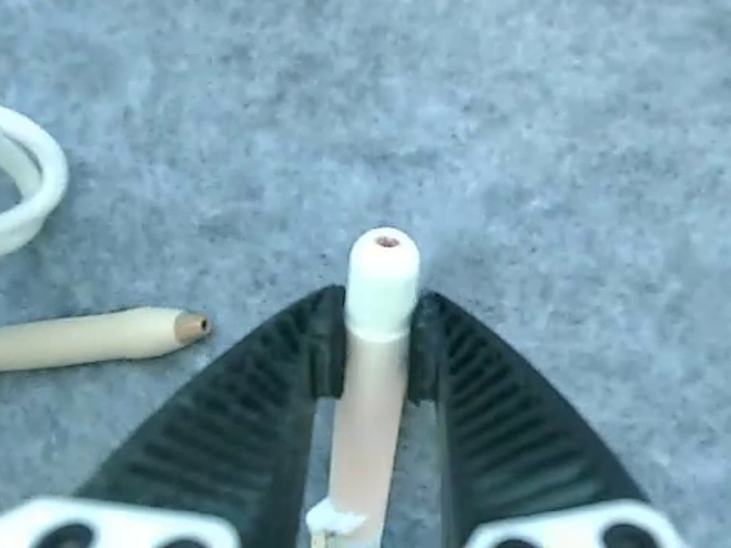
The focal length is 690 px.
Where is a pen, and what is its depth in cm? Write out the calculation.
Pixel: (142, 332)
Edge pixels: (51, 320), (58, 365)
Size in pixels = √((58 − 51)² + (365 − 320)²) = 46 px
Real size ≈ 1.3 cm
Distance = focal length × real size / size in pixels = 690 × 1.3 / 46 = 19.5 cm
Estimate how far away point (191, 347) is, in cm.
20.4
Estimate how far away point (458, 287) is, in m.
0.188
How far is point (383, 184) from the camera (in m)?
0.188
